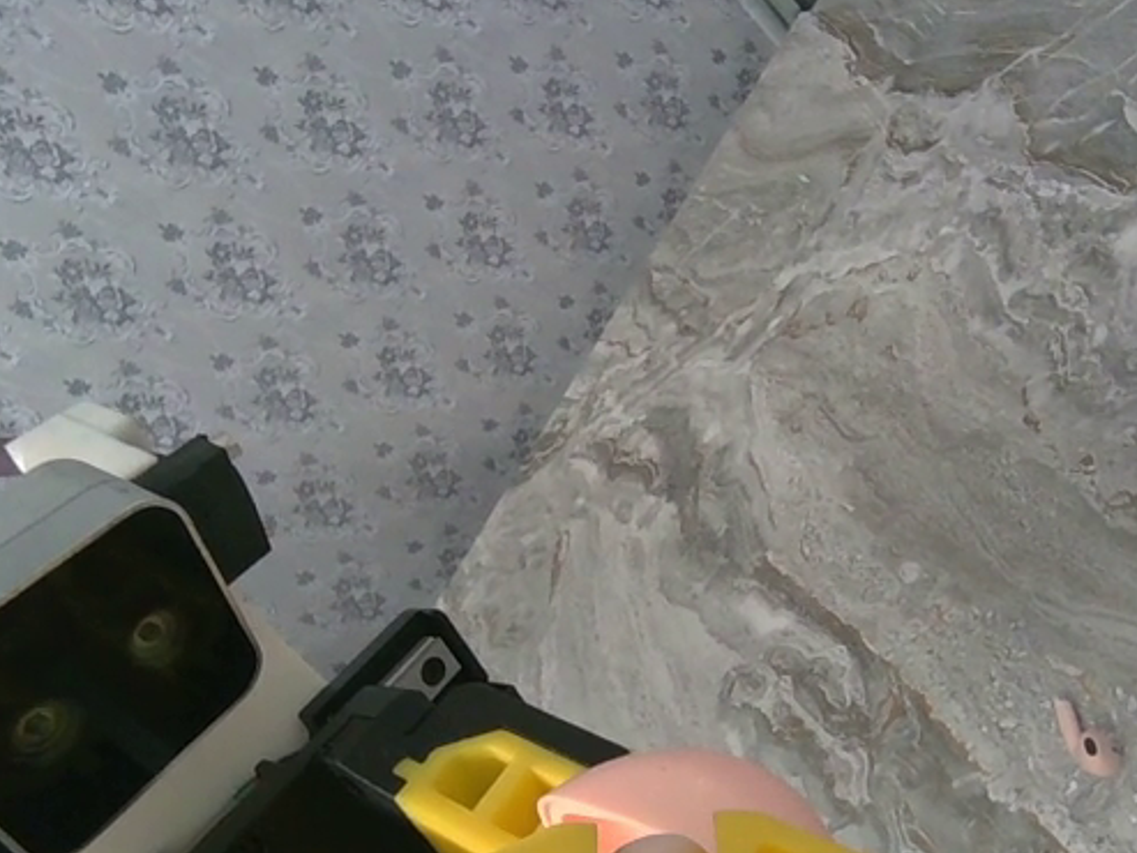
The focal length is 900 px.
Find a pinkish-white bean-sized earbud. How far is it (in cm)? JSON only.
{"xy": [1092, 745], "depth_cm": 30.8}
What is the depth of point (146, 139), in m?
0.547
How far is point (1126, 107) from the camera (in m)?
0.420
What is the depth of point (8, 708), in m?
0.116
